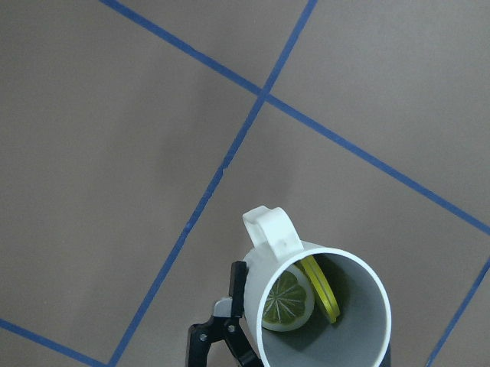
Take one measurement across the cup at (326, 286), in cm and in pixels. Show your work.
Physical size ≈ 8.8 cm
Opposite edges: (245, 286), (383, 286)
Apparent size = 383 − 245 = 138 px
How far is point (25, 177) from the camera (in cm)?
42.2
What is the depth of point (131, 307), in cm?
45.4
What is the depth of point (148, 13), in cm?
42.2
